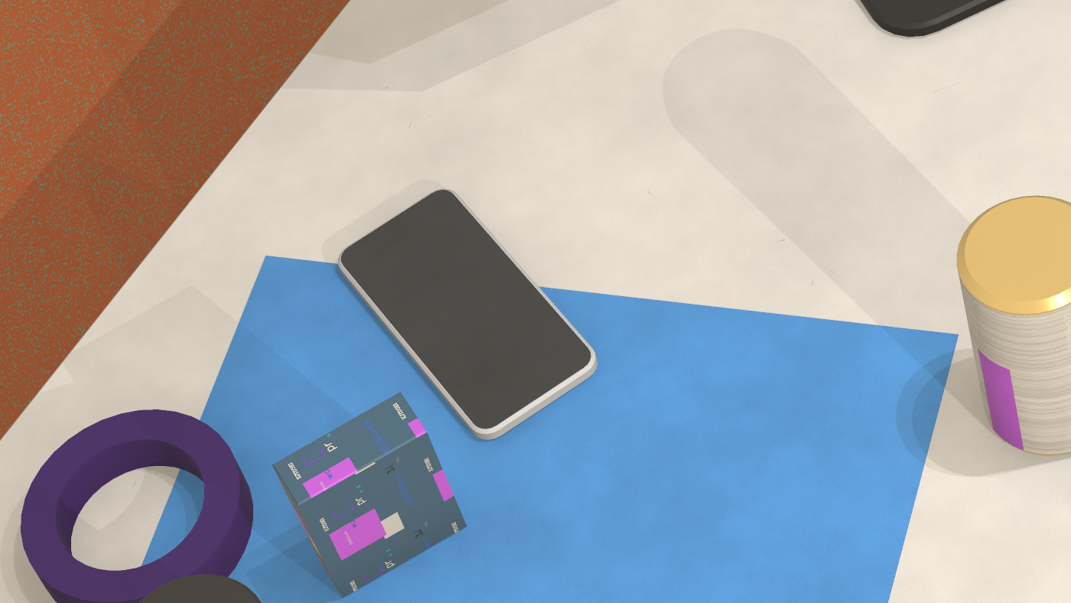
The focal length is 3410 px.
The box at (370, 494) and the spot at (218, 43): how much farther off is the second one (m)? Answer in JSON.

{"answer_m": 0.43}

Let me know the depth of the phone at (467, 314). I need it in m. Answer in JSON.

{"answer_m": 1.72}

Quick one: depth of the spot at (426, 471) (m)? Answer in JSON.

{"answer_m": 1.60}

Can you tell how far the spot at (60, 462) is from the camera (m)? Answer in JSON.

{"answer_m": 1.69}

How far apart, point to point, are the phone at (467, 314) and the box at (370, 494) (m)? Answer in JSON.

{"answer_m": 0.15}

